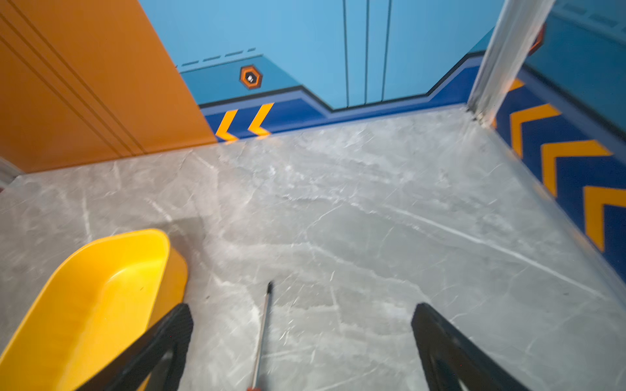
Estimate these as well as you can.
Of the yellow bin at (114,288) and the screwdriver, the manipulator's fingertips sit nearer to the screwdriver.
